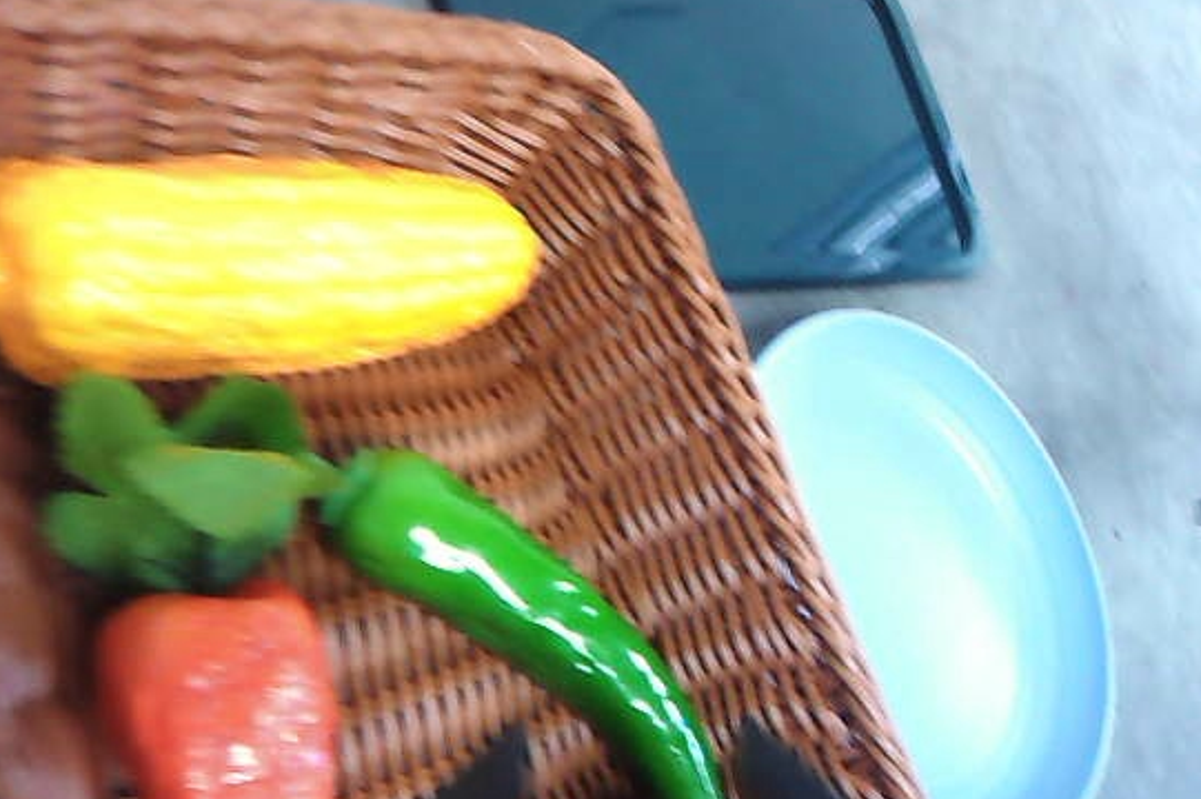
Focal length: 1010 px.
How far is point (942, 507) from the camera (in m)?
0.409
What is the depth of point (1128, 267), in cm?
58.6
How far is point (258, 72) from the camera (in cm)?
22.6
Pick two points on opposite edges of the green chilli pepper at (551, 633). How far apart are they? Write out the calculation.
Actual span ≈ 12.2 cm
Edge pixels: (345, 472), (717, 764)
Span in pixels = √((717 - 345)² + (764 - 472)²) = 473 px
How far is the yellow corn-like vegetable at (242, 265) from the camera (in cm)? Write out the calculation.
Actual span ≈ 4.5 cm
Edge pixels: (240, 157), (245, 370)
Span in pixels = √((245 - 240)² + (370 - 157)²) = 213 px
Depth = focal length × actual span / span in pixels = 1010 × 4.5 / 213 = 21.3 cm
